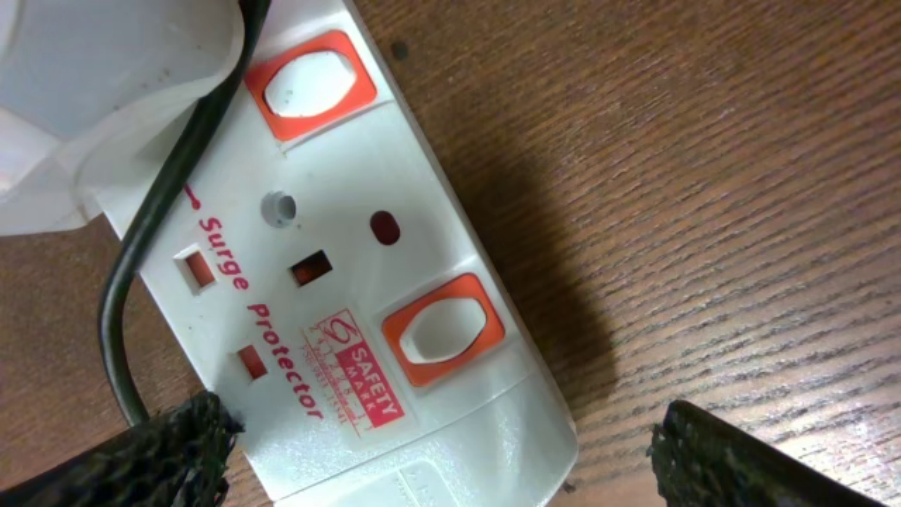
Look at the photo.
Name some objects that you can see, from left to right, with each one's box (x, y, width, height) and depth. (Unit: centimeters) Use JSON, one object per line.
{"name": "black cable", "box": [99, 0, 171, 427], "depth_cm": 8.2}
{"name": "white surge protector", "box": [141, 0, 436, 507], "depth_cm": 9.0}

